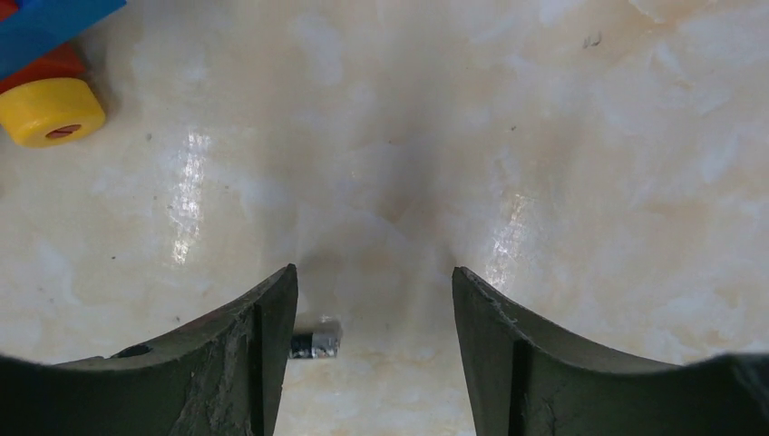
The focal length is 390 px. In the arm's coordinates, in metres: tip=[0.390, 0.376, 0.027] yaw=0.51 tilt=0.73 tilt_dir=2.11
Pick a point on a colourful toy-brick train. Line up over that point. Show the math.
Colourful toy-brick train: pixel (52, 113)
Spot straight below the gripper: (374, 270)
Offset right in the image ≈ -0.100 m
Offset up in the image ≈ 0.056 m
Image right, in the arm's axes = (cos(yaw), sin(yaw)) = (cos(0.51), sin(0.51)) = (0.873, 0.488)
Image up, in the arm's axes = (-sin(yaw), cos(yaw)) = (-0.488, 0.873)
Move = offset right × image right + offset up × image up = -0.100 × (0.873, 0.488) + 0.056 × (-0.488, 0.873) = (-0.115, 0.000) m
New position = tip + move = (0.390, 0.376) + (-0.115, 0.000) = (0.275, 0.376) m
Length of the move = √((-0.115)² + 0.000²) = 0.115 m
Lined up before the move (within 0.02 m)? 0.115 ≥ 0.02, so no
